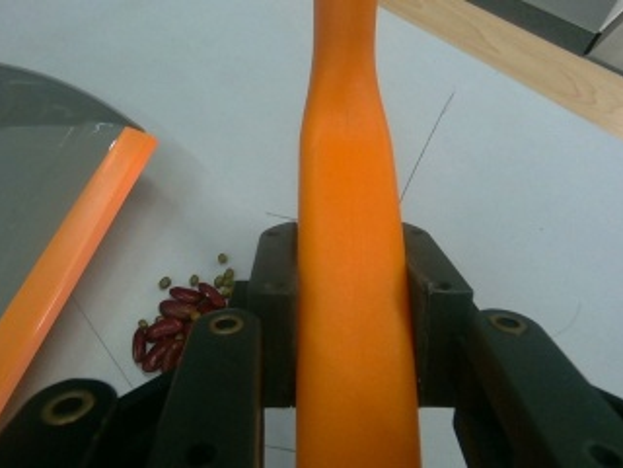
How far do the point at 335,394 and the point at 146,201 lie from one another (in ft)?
0.594

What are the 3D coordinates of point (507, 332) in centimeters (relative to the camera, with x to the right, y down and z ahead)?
(3.2, 1.6, 6.9)

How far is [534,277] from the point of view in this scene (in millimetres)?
210

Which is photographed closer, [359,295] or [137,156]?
[359,295]

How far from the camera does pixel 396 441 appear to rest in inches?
2.79

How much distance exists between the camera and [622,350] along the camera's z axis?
0.629ft

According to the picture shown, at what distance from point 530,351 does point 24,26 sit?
0.380 m

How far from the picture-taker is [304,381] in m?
0.077

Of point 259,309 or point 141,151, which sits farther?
point 141,151

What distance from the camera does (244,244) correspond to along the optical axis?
21.2 centimetres

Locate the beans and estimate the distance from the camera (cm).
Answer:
[174, 322], 18.4 cm

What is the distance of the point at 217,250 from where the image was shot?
0.209 meters

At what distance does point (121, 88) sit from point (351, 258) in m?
0.247

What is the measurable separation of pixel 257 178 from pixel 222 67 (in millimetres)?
102

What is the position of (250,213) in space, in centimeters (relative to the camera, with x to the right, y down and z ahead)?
(-3.2, -1.1, 22.3)

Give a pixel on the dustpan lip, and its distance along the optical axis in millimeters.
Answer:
[51,293], 162 millimeters

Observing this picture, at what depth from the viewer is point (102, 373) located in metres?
0.175

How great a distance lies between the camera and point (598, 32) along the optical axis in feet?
4.647

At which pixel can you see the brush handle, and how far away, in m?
[355,283], 0.085 m

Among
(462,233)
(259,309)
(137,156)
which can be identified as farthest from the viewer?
(462,233)
